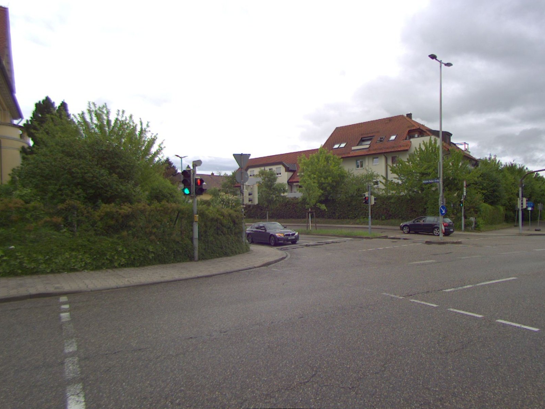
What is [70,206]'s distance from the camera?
962cm

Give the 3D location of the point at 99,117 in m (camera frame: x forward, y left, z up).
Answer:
(14.77, 7.44, 3.62)

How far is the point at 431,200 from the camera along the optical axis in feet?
103

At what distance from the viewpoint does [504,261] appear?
34.1ft

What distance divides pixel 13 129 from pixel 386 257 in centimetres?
2475

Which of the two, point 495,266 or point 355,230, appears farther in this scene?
point 355,230

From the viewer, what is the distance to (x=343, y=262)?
10.6 m

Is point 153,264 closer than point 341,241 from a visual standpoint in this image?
Yes

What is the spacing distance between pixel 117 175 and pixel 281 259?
20.1ft

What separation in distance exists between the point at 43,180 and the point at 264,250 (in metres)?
8.19

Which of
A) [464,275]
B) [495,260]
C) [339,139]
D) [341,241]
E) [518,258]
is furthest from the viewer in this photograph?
[339,139]

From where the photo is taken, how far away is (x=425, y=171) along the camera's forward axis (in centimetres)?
3412

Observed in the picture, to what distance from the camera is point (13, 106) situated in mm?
27368

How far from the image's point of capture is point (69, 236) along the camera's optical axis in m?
8.88

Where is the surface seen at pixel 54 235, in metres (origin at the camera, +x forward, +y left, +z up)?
(8.70, 5.53, -0.76)

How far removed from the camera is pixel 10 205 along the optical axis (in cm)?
788

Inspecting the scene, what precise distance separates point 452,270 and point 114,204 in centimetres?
974

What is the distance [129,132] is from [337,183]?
101 ft

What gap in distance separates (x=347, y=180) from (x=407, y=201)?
27.7 ft

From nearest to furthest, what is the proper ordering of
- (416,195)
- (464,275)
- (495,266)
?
(464,275)
(495,266)
(416,195)

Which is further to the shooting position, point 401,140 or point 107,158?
point 401,140

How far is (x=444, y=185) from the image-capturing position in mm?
31836

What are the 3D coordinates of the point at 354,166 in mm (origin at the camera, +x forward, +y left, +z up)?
(46140, -11368, 5057)
